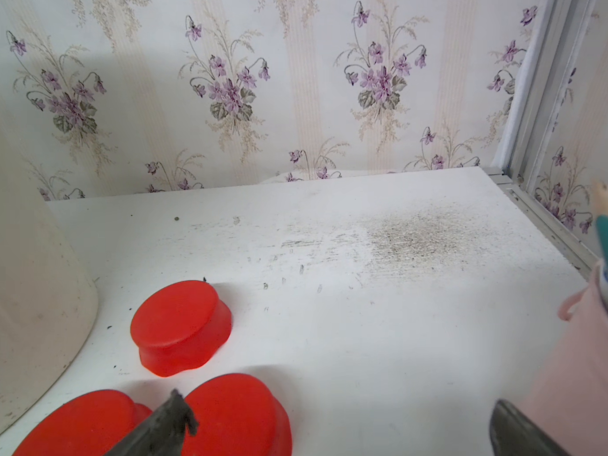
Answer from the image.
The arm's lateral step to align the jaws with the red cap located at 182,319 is 117 millimetres to the left.
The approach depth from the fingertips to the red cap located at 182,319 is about 116 millimetres.
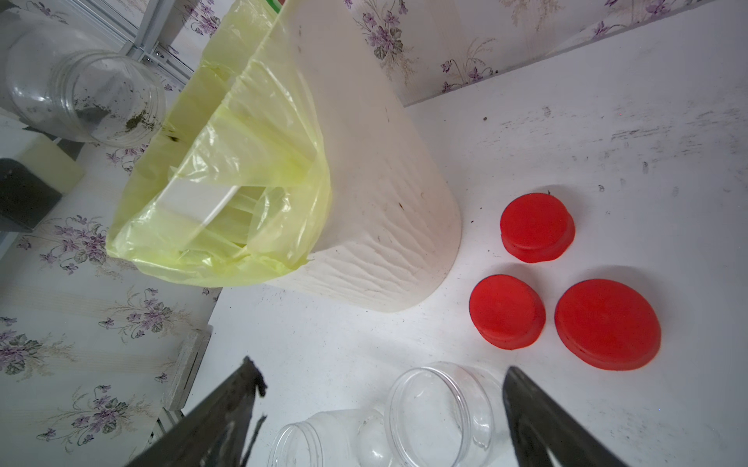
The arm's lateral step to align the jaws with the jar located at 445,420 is 45 millimetres to the right.
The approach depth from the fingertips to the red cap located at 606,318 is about 104 millimetres.
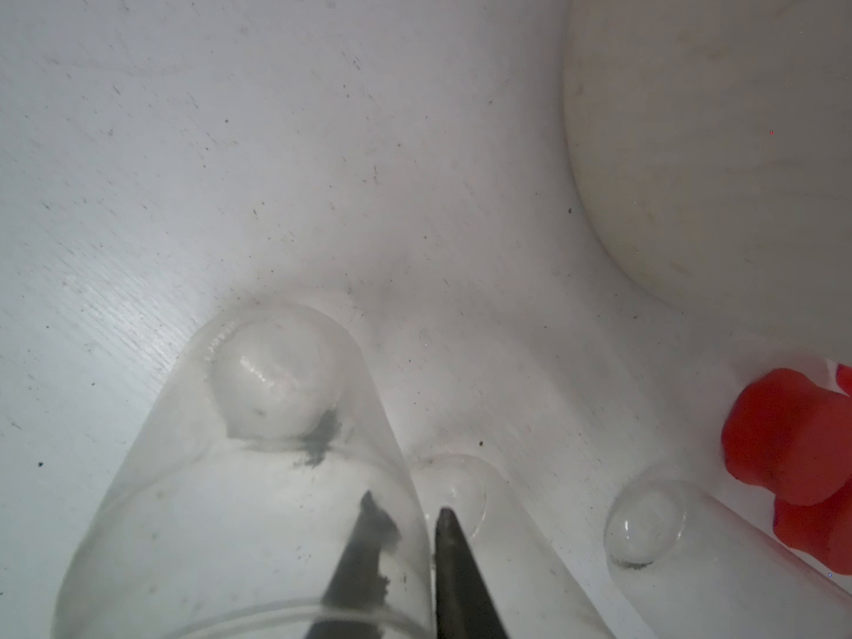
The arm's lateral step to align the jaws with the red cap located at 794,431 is 208 millimetres to the right.
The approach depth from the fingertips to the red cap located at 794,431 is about 101 millimetres.
